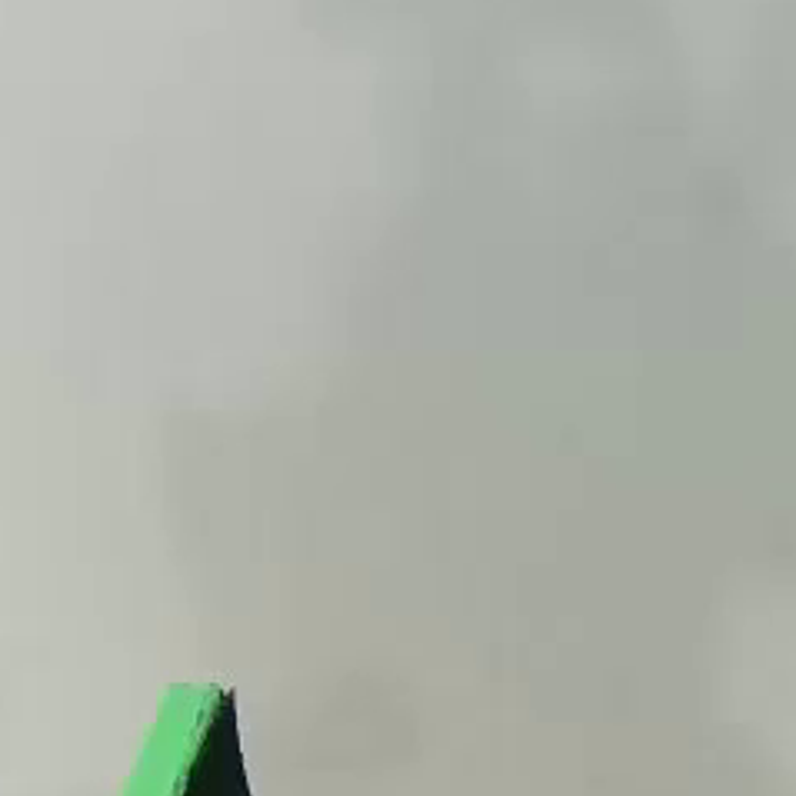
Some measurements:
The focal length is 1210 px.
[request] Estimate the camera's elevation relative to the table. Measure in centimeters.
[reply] 25.4 centimetres
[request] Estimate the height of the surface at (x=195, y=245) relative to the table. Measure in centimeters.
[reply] 0.0 centimetres
